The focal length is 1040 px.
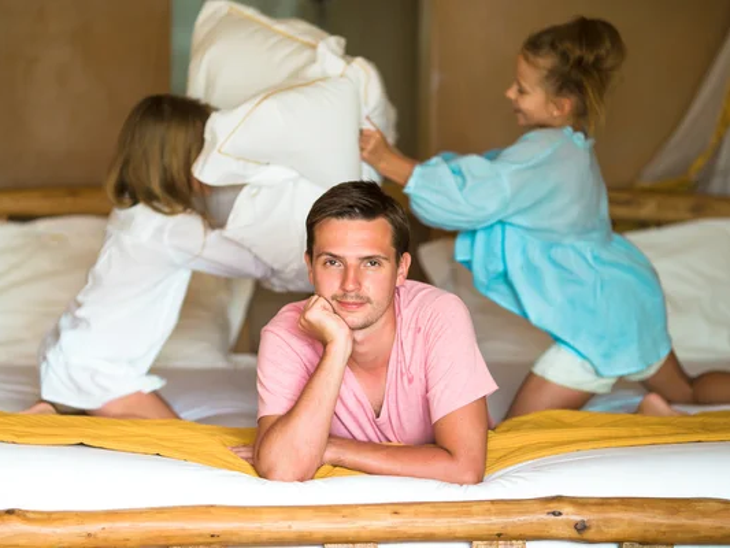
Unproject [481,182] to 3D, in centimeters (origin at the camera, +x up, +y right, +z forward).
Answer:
(22, 28, 249)

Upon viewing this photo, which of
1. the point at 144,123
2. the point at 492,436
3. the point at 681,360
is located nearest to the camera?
the point at 492,436

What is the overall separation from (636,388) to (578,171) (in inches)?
32.4

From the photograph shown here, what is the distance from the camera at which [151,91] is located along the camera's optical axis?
3882 mm

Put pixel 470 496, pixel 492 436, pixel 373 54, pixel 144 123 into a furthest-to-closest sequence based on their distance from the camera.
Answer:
pixel 373 54, pixel 144 123, pixel 492 436, pixel 470 496

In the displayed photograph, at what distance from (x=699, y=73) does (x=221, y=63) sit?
205 centimetres

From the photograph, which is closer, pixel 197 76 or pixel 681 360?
pixel 197 76

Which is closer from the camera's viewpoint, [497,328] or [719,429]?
[719,429]

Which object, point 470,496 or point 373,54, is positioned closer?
point 470,496

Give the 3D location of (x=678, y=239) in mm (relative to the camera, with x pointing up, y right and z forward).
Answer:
(122, 1097, 3663)

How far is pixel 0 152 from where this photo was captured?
152 inches

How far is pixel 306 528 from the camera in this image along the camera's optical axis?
167cm

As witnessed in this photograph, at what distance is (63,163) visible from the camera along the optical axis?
389 centimetres

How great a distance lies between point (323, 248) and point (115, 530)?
626 millimetres

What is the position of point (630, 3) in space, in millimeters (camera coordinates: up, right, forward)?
(1002, 985, 3880)

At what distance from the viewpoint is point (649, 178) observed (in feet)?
12.7

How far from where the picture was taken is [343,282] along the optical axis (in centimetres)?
193

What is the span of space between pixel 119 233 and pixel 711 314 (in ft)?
6.46

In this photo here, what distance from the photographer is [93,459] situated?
1.83m

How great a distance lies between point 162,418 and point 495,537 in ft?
3.78

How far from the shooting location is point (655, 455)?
1906 millimetres

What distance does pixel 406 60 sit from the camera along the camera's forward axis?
466 centimetres

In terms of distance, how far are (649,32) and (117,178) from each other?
221 cm
